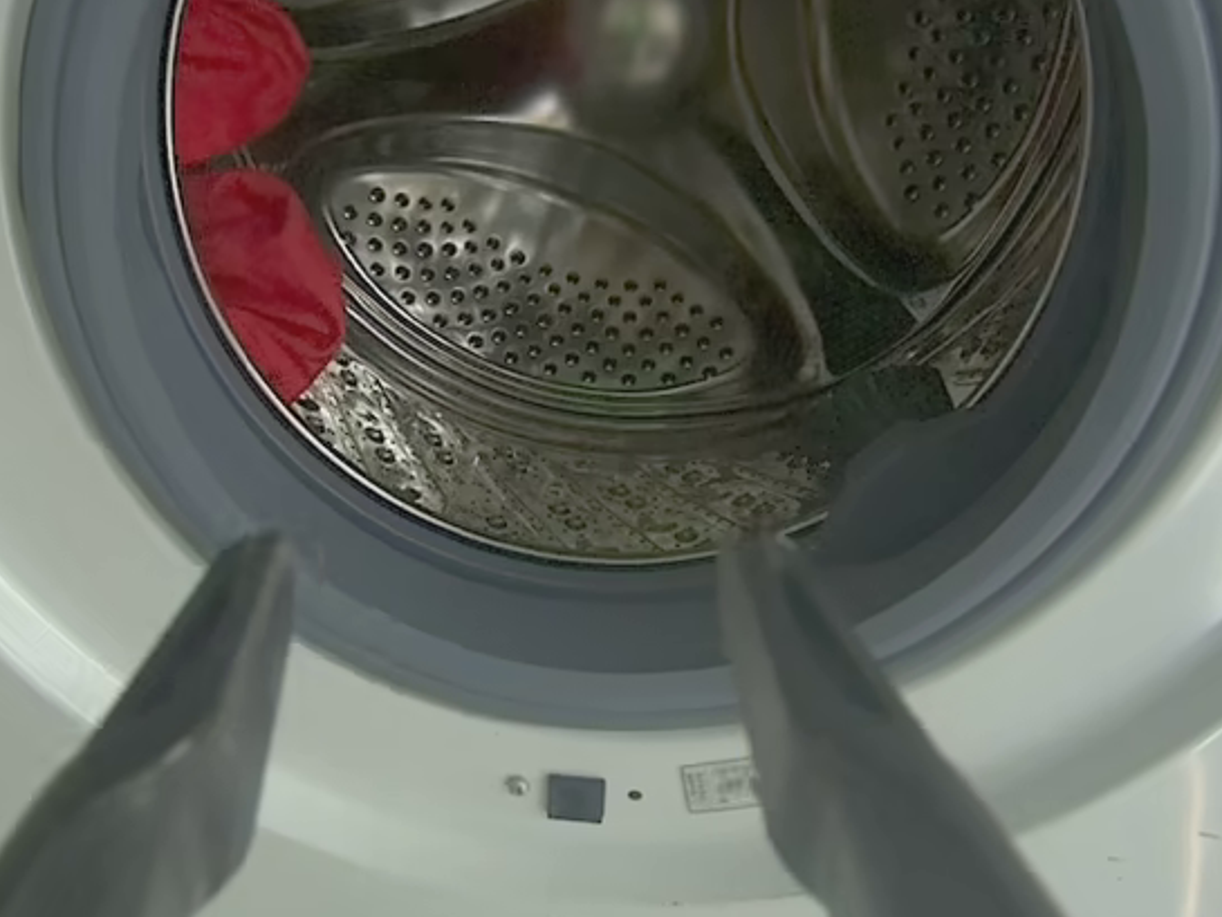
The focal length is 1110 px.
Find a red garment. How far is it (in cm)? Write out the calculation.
Position in the image: (258, 247)
Endpoints: (212, 170), (324, 367)
Apparent size = √((324 − 212)² + (367 − 170)²) = 227 px
True size ≈ 9.8 cm
Distance = focal length × true size / apparent size = 1110 × 9.8 / 227 = 47.9 cm
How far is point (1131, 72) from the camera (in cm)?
27.1
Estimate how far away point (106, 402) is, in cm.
35.7
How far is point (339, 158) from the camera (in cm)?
70.2
